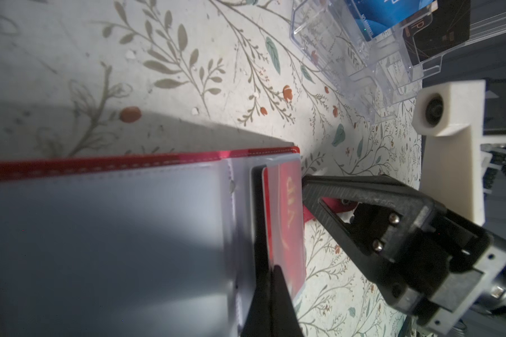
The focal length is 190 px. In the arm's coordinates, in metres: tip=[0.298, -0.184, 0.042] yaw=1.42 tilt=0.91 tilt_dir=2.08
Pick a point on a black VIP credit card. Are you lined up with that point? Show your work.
Black VIP credit card: pixel (441, 31)
Going straight down, the gripper lands at: (236, 258)
Offset right in the picture ≈ 0.199 m
Offset up in the picture ≈ 0.191 m
Picture right, in the arm's axes = (cos(yaw), sin(yaw)) = (cos(1.42), sin(1.42)) = (0.150, 0.989)
Picture up, in the arm's axes = (-sin(yaw), cos(yaw)) = (-0.989, 0.150)
Move = offset right × picture right + offset up × picture up = 0.199 × (0.150, 0.989) + 0.191 × (-0.989, 0.150) = (-0.159, 0.225) m
New position = tip + move = (0.298, -0.184) + (-0.159, 0.225) = (0.139, 0.041) m
Length of the move = √((-0.159)² + 0.225²) = 0.276 m
Lined up (within 0.02 m)? 0.276 ≥ 0.02, so no
